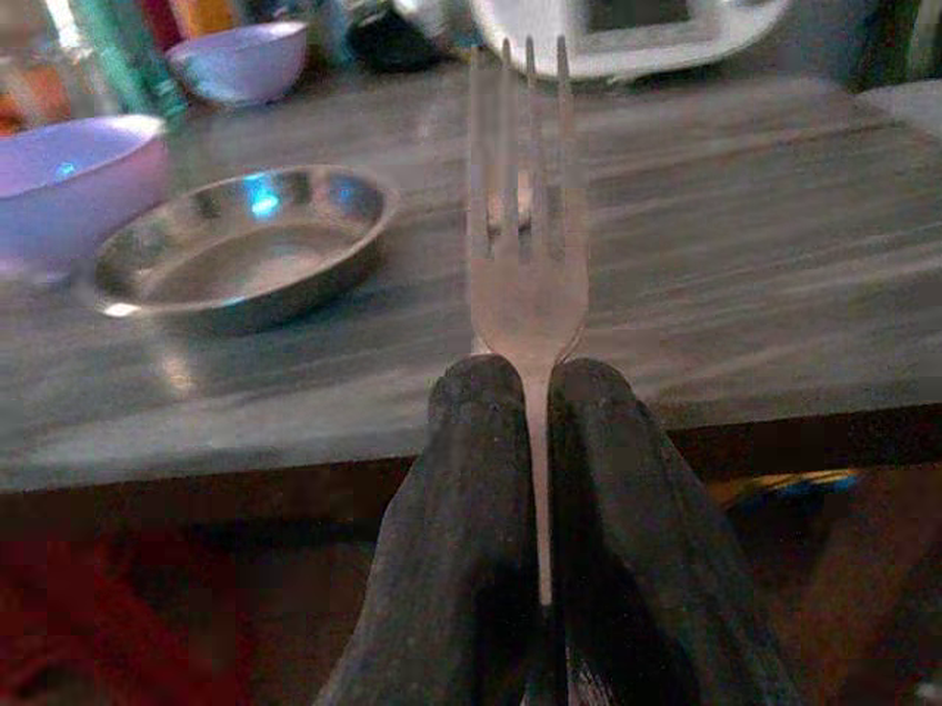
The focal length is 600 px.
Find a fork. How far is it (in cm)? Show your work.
Location: (527, 278)
Edge pixels: (480, 339), (577, 339)
Span in the image = 577 - 480 = 97 px
Physical span ≈ 1.9 cm
Distance = focal length · physical span / span in the image = 600 · 1.9 / 97 = 11.8 cm
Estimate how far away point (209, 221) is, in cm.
34.1
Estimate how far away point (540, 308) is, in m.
0.12
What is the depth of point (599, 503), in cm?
6.3
